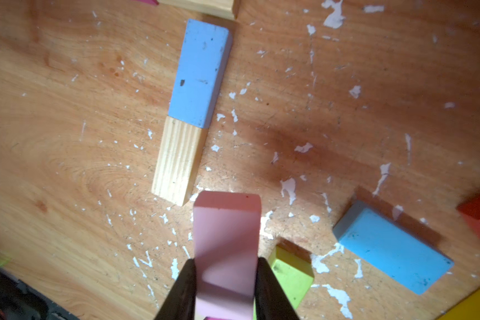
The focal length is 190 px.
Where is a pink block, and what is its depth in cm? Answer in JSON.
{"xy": [227, 213], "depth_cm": 7.8}
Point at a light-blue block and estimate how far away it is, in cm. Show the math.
Location: (364, 231)
Endpoints: (378, 268), (403, 230)
Apparent span = sqrt((403 - 378)**2 + (268 - 230)**2) = 45 px
True span ~ 2.8 cm
Distance from the camera = focal length * true span / apparent span = 190 * 2.8 / 45 = 11.8 cm
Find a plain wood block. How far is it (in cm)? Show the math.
Location: (183, 136)
Endpoints: (167, 199), (187, 123)
Apparent span = sqrt((187 - 167)**2 + (199 - 123)**2) = 79 px
True span ~ 5.9 cm
Distance from the camera = focal length * true span / apparent span = 190 * 5.9 / 79 = 14.2 cm
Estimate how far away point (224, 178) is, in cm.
15.2
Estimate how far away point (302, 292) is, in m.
0.14
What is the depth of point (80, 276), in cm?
21.2
